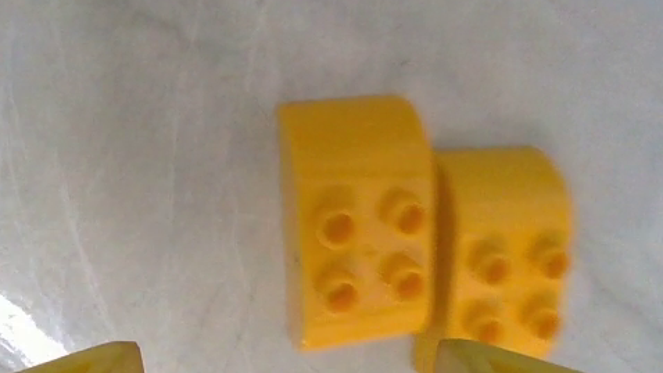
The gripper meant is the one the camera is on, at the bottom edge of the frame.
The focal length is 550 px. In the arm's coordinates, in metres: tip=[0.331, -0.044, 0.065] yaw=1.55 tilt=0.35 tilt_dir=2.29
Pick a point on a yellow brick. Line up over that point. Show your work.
Yellow brick: pixel (502, 207)
Where the gripper would land: (237, 265)
Offset right in the image ≈ 0.062 m
Offset up in the image ≈ 0.016 m
Image right, in the arm's axes = (cos(yaw), sin(yaw)) = (cos(1.55), sin(1.55)) = (0.021, 1.000)
Image up, in the arm's axes = (-sin(yaw), cos(yaw)) = (-1.000, 0.021)
Move = offset right × image right + offset up × image up = 0.062 × (0.021, 1.000) + 0.016 × (-1.000, 0.021) = (-0.015, 0.062) m
New position = tip + move = (0.331, -0.044) + (-0.015, 0.062) = (0.316, 0.018) m
Distance to move = √((-0.015)² + 0.062²) = 0.064 m
Already lined up (within 0.02 m)? 0.064 ≥ 0.02, so no
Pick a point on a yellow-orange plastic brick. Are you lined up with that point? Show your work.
Yellow-orange plastic brick: pixel (357, 155)
Where the gripper would land: (237, 265)
Offset right in the image ≈ 0.023 m
Offset up in the image ≈ 0.030 m
Image right, in the arm's axes = (cos(yaw), sin(yaw)) = (cos(1.55), sin(1.55)) = (0.021, 1.000)
Image up, in the arm's axes = (-sin(yaw), cos(yaw)) = (-1.000, 0.021)
Move = offset right × image right + offset up × image up = 0.023 × (0.021, 1.000) + 0.030 × (-1.000, 0.021) = (-0.030, 0.024) m
New position = tip + move = (0.331, -0.044) + (-0.030, 0.024) = (0.301, -0.020) m
Distance to move = √((-0.030)² + 0.024²) = 0.038 m
Lined up (within 0.02 m)? 0.038 ≥ 0.02, so no
